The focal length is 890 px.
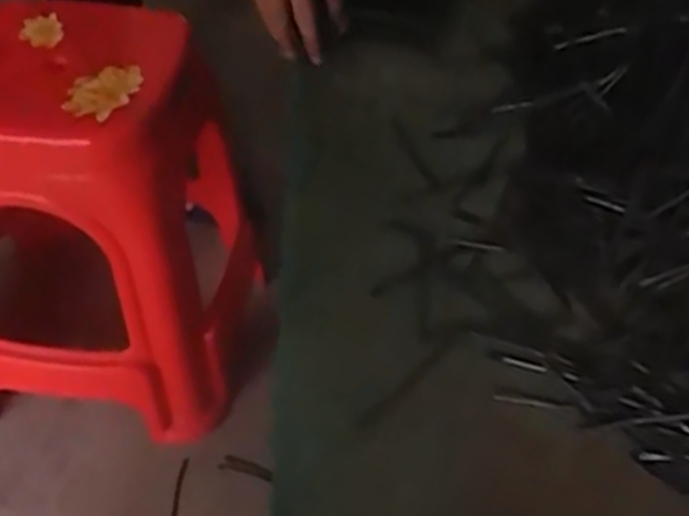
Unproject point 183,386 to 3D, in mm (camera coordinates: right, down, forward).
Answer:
(-213, 170, 1179)

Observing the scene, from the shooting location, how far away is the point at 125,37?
111.1cm

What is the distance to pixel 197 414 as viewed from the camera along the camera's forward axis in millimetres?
1208

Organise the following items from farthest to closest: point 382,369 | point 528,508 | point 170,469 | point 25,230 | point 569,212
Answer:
point 25,230 → point 170,469 → point 569,212 → point 382,369 → point 528,508

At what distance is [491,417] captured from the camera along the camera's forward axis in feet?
1.76

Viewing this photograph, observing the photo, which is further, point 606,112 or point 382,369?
point 606,112

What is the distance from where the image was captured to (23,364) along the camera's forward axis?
114.7 cm

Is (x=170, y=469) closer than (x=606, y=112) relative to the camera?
No

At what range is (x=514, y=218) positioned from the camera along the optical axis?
65.2cm

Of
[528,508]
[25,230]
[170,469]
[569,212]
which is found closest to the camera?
[528,508]

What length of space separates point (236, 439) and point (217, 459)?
0.126ft

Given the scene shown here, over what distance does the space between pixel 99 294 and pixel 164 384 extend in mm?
268

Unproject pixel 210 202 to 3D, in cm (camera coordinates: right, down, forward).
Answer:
(-21.0, -8.6, 140.4)

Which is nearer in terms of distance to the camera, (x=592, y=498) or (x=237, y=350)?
(x=592, y=498)

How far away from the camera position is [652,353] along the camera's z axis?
1.819 ft

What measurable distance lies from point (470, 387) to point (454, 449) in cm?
4.5

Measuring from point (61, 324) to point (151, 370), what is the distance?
309 mm

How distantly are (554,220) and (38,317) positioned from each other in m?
0.99

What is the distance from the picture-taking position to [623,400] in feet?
1.76

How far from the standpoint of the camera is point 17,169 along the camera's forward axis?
990mm

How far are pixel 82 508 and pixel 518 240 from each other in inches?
30.57

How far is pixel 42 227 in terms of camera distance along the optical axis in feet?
4.55

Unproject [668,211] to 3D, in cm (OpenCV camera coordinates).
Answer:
(22.0, -3.2, 60.0)
